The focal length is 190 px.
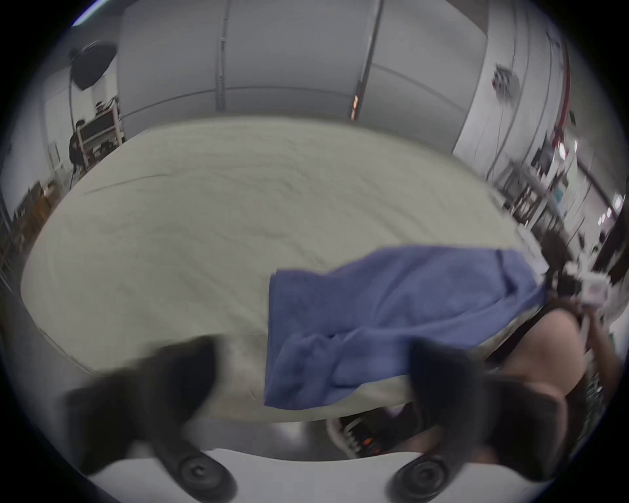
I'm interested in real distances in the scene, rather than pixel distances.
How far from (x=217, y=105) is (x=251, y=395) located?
1607mm

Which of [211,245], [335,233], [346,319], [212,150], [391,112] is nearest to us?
[346,319]

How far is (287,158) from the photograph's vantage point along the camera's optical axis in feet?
1.08

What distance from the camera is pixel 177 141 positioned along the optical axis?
0.35m

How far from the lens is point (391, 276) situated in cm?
19.2

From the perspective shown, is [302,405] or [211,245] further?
[211,245]

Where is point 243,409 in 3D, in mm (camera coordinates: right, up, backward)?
(-56, -123, -104)

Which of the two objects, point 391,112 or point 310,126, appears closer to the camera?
point 310,126

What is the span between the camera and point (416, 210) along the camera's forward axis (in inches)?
11.86

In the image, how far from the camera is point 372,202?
0.930 feet

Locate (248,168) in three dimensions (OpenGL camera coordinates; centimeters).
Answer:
(-11.4, 14.5, -28.9)

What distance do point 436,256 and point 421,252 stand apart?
27 millimetres

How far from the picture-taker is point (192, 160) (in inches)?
11.42

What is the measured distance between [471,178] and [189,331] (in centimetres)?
108.5

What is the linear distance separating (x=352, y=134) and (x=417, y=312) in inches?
23.22

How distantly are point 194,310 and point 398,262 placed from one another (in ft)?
0.72

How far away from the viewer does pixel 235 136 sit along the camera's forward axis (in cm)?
38.8

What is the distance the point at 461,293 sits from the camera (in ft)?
0.60

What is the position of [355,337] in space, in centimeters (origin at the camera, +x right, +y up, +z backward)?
(3.4, -7.1, -14.4)

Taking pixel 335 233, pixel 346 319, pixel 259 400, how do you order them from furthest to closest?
pixel 335 233 → pixel 346 319 → pixel 259 400

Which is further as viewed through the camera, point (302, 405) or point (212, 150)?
point (212, 150)

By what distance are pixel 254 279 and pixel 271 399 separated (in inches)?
4.26

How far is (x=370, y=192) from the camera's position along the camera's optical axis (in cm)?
30.3
